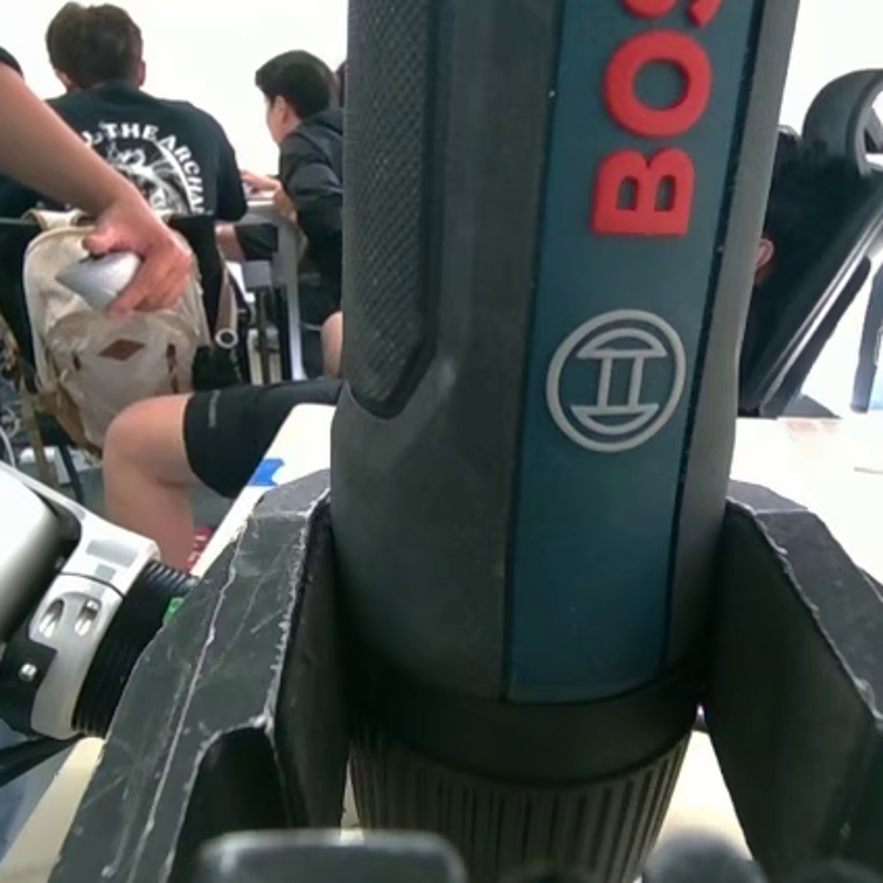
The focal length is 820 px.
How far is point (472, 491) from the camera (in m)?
0.064
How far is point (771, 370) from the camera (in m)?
1.083
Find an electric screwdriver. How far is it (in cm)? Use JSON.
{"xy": [568, 73], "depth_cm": 5.6}
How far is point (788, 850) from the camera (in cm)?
6.6
